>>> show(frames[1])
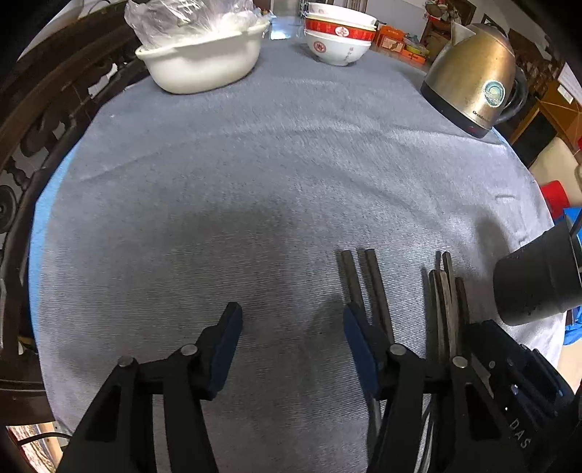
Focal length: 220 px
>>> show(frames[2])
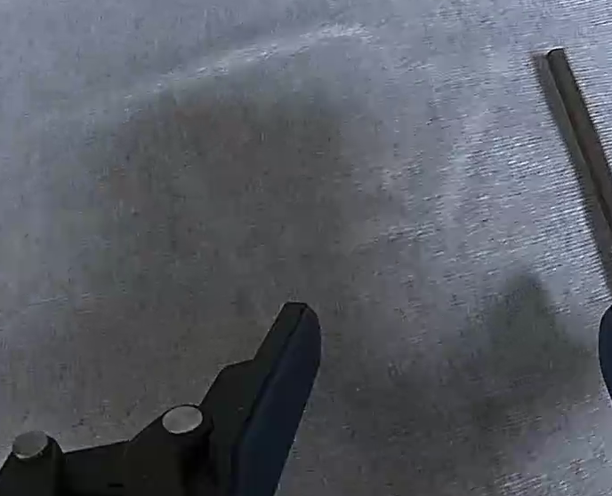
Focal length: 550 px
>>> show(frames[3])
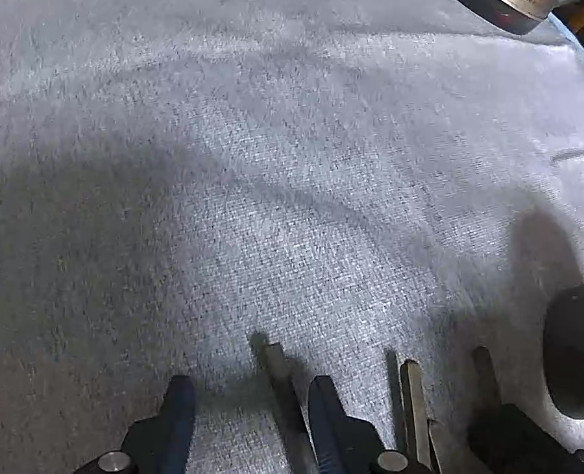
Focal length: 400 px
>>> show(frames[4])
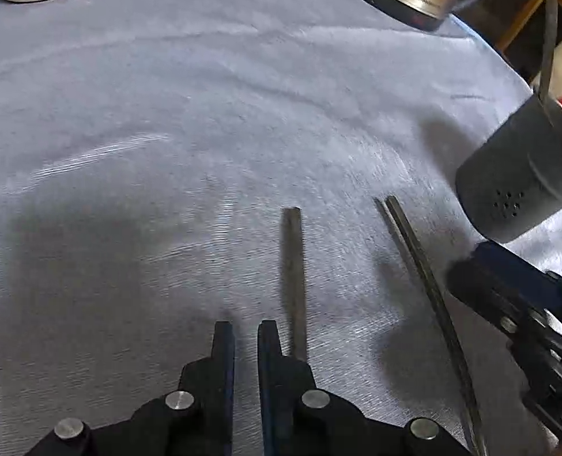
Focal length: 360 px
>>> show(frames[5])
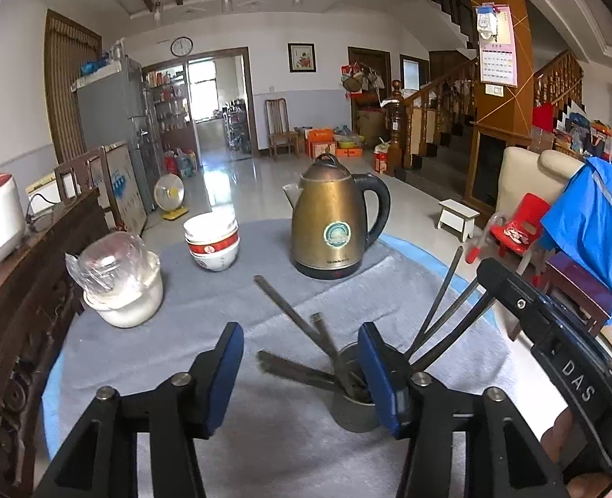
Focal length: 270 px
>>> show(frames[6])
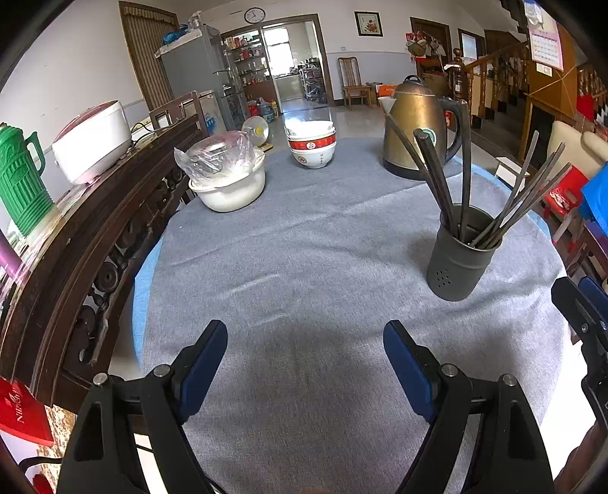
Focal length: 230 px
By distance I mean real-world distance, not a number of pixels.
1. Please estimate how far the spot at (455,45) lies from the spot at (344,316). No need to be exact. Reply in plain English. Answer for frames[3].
Straight line: 216 mm.
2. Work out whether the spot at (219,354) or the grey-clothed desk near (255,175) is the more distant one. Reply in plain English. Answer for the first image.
That would be the grey-clothed desk near (255,175).
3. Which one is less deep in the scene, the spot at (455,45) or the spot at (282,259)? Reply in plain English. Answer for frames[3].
Going with the spot at (282,259).
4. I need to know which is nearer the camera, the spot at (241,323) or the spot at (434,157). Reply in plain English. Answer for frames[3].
It looks like the spot at (241,323) is nearer.
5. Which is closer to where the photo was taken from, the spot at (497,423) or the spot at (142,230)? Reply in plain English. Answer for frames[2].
That's the spot at (497,423).
